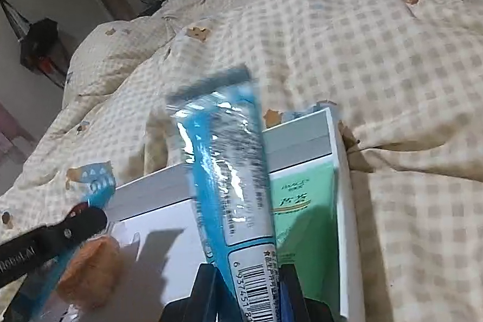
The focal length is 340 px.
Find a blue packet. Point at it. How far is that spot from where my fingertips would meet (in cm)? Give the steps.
Where the fingertips would meet: at (251, 280), depth ~ 12.9 cm
Blue packet: at (216, 114), depth ~ 10.0 cm
Ahead = object depth - fingertip depth = 10.0 - 12.9 = -2.9 cm
Right of the fingertips ~ -1.1 cm
Down from the fingertips ~ -5.9 cm
Total distance = sqrt(ahead**2 + right**2 + down**2) = sqrt((-2.9)**2 + (-1.1)**2 + (-5.9)**2) = 6.7 cm
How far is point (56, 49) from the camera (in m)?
1.67
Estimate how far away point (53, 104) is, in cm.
173.4
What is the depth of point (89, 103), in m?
0.72
